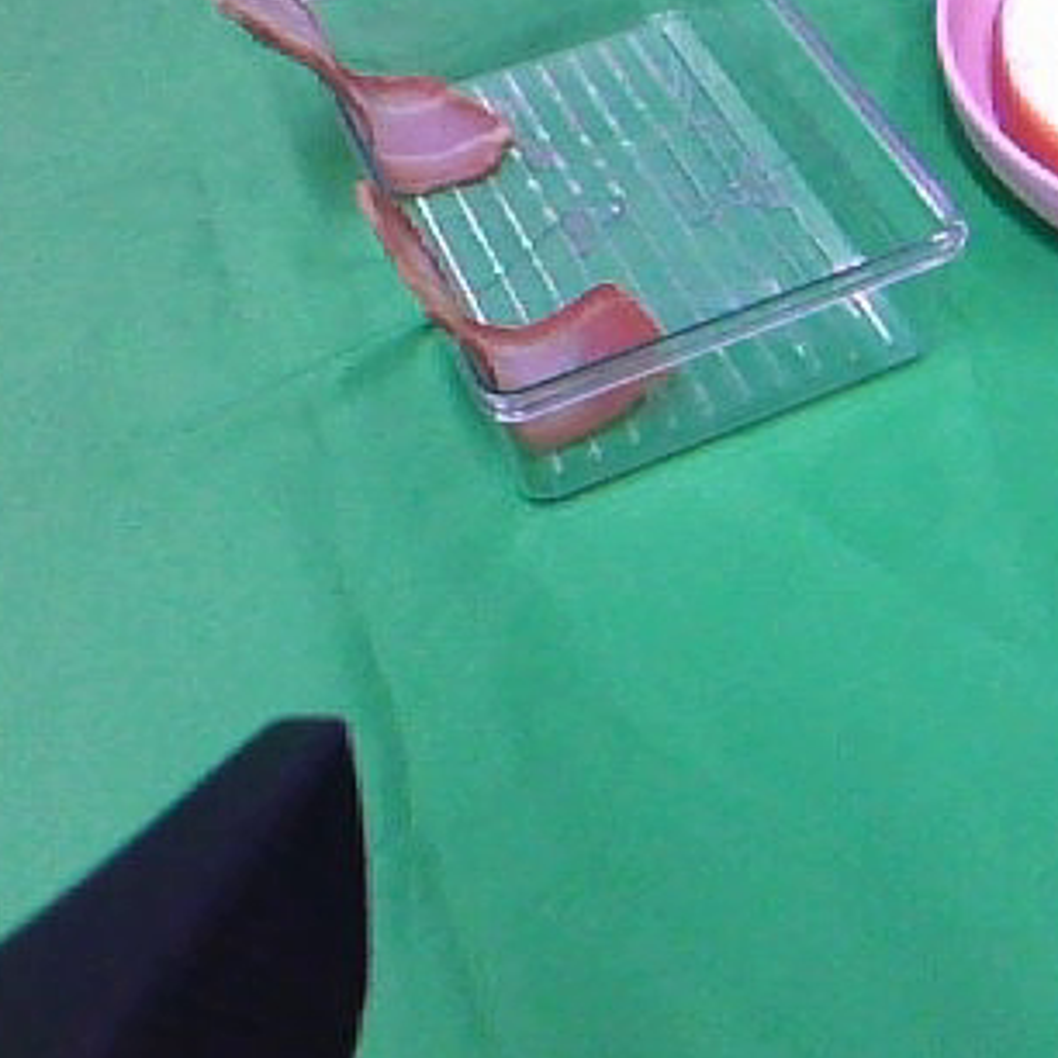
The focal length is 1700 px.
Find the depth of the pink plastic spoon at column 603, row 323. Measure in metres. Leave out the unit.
0.473

